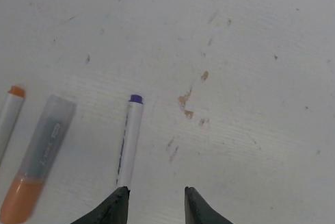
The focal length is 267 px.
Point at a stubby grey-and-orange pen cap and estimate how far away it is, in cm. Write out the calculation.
Position in the image: (39, 160)
Endpoints: (24, 157), (50, 168)
Span in the image = sqrt((50 - 24)**2 + (168 - 157)**2) = 28 px
Actual span ~ 2.3 cm
Depth = focal length * actual span / span in the image = 267 * 2.3 / 28 = 21.9 cm
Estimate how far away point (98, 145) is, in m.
0.243
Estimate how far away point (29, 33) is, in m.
0.231
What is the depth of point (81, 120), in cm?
24.0
